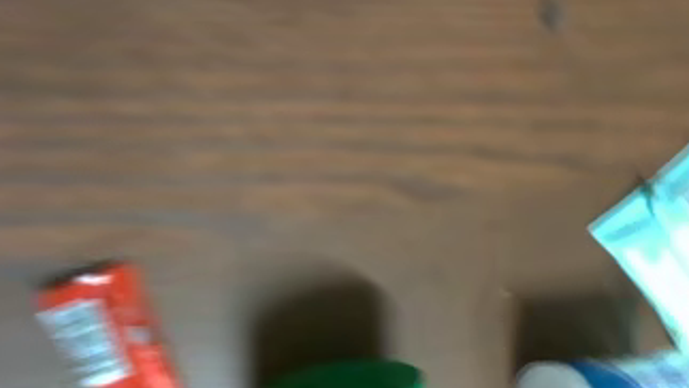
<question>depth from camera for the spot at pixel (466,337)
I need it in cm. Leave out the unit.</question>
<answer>33.7</answer>
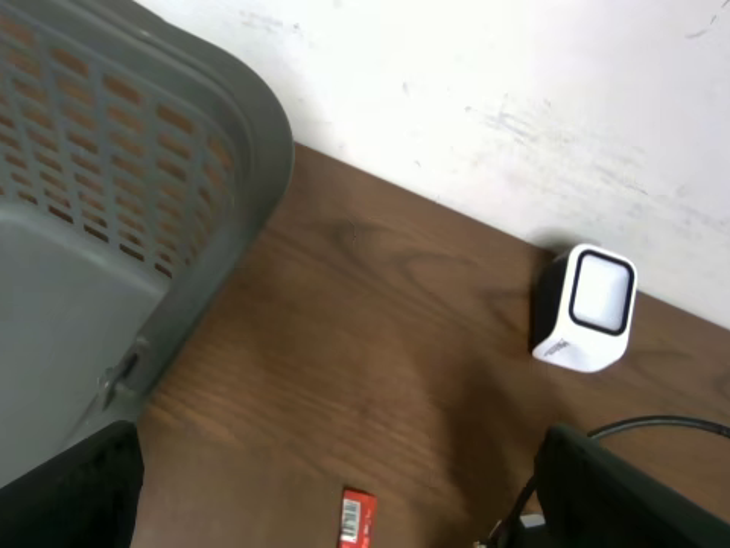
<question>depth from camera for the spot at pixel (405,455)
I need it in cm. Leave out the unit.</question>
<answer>48.1</answer>
